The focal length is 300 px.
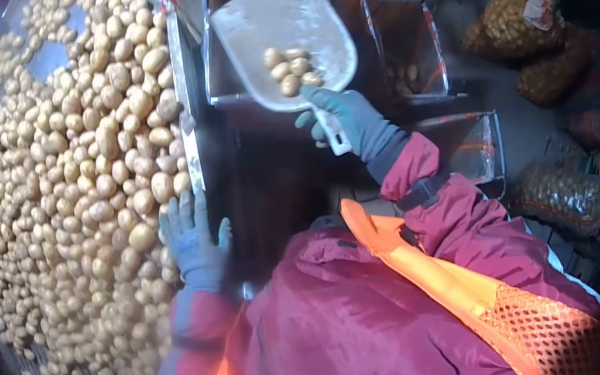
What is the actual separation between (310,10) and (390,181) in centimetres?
31.6

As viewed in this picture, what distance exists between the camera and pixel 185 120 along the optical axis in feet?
1.689

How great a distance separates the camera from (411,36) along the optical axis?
881mm

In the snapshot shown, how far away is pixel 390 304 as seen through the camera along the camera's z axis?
0.690ft

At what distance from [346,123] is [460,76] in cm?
124.4

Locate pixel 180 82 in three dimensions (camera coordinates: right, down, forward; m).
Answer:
(-0.229, -0.203, 0.517)

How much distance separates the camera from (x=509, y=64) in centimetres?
123.7

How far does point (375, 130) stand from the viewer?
0.385 m

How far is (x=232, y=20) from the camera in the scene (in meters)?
0.464

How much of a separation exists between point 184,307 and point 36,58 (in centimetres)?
83.4

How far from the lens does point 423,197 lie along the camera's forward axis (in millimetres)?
371

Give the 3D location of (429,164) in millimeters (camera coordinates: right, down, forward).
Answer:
(169, -27, 359)

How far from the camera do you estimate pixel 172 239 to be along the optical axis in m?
0.465

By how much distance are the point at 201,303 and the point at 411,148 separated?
37.1 centimetres

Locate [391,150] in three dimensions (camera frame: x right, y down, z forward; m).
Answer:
(0.124, -0.048, 0.384)

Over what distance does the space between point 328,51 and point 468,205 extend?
32.5 centimetres

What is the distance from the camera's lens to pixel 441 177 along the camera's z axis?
369 millimetres
